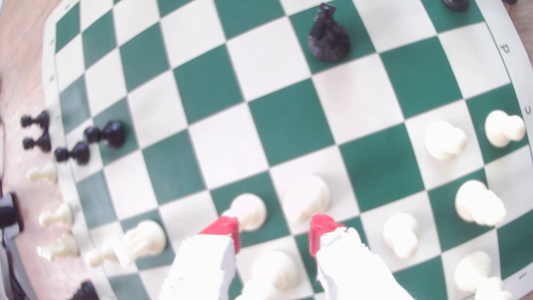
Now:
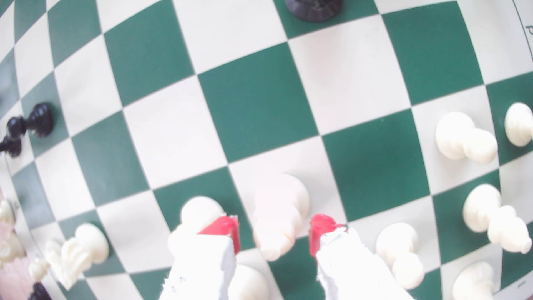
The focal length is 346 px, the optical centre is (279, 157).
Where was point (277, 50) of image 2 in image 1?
[304, 84]
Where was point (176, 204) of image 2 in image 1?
[228, 200]
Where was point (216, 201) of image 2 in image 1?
[259, 197]
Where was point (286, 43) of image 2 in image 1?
[310, 79]
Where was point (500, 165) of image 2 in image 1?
[485, 164]
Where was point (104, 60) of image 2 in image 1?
[173, 90]
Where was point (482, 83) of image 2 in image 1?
[462, 98]
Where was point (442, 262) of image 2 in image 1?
[442, 250]
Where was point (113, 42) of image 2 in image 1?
[180, 76]
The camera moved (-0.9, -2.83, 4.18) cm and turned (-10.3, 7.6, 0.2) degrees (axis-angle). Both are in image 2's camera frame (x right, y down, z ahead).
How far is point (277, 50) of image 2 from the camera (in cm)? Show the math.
In image 1: (304, 84)
Lens distortion: small
Corrected for the turn = (304, 84) rotated by (10.3, -7.6, -0.2) degrees = (258, 16)
Disparity in y = 16 − 50 = -34 px
Pixels from centre = 16 − 157 = -141 px
Depth = (focal length × move down − pixels from centre × move ahead) / disparity = (346 × (-2.83) − (-141) × 4.18) / (-34) = (-979.18 − (-589.38)) / (-34) = -389.8 / (-34) = 11.5 cm
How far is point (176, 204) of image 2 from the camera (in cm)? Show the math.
In image 1: (228, 200)
Lens distortion: too large to triangulate
Depth by eye ≈ 13.6 cm
